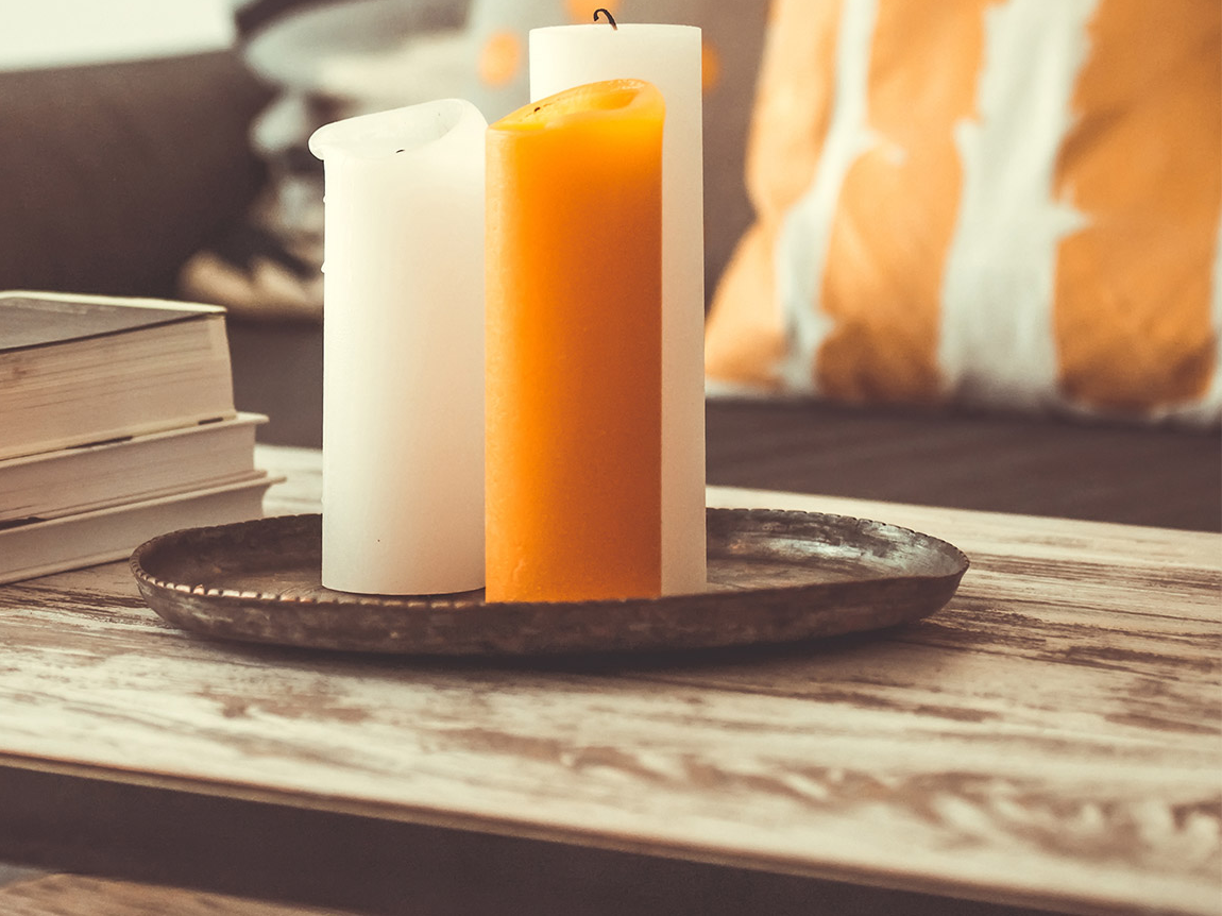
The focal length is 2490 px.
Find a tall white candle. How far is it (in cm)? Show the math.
Position in the image: (678, 250)
Endpoints: (624, 27), (705, 580)
Span in pixels = √((705 - 624)² + (580 - 27)²) = 559 px
Physical span ≈ 22.7 cm
Distance = focal length × physical span / span in pixels = 2490 × 22.7 / 559 = 101.1 cm
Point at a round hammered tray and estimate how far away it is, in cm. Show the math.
Position in the image: (727, 610)
Endpoints: (143, 598), (953, 586)
Span in pixels = √((953 - 143)² + (598 - 586)²) = 810 px
Physical span ≈ 31.5 cm
Distance = focal length × physical span / span in pixels = 2490 × 31.5 / 810 = 96.8 cm
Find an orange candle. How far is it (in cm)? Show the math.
Position in the image: (574, 348)
Endpoints: (570, 598), (582, 85)
Span in pixels = √((582 - 570)² + (598 - 85)²) = 513 px
Physical span ≈ 19.9 cm
Distance = focal length × physical span / span in pixels = 2490 × 19.9 / 513 = 96.6 cm
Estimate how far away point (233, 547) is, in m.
1.109
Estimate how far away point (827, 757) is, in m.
0.865
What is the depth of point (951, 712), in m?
0.906
